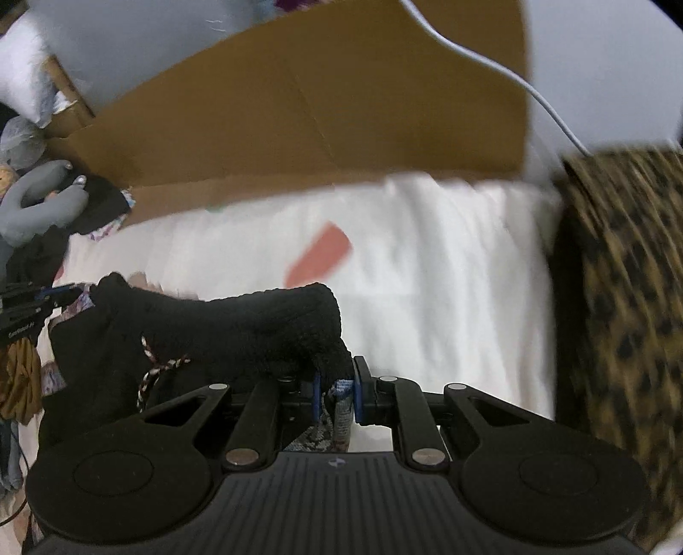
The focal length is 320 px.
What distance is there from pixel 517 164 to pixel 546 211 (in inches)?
2.44

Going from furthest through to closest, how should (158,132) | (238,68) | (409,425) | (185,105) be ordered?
1. (158,132)
2. (185,105)
3. (238,68)
4. (409,425)

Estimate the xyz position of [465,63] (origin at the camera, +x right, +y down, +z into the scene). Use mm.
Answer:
(110, -197, 207)

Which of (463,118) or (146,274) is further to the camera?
(146,274)

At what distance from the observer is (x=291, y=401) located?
0.088 meters

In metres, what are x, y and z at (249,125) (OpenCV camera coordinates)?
(-0.121, -0.222, 0.374)

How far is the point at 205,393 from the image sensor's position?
0.267 ft

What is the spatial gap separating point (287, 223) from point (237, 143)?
17.2cm

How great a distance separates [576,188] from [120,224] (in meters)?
0.748

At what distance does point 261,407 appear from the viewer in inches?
3.00

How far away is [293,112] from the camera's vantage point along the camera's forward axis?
1.092 feet

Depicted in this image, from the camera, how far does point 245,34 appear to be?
25.3 cm

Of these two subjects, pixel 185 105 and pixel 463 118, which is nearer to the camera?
pixel 463 118

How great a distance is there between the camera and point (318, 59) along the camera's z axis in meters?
0.259

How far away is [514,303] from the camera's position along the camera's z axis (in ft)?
0.745

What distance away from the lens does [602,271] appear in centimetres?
13.9

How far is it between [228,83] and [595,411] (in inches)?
18.67

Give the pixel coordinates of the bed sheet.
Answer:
(448, 265)
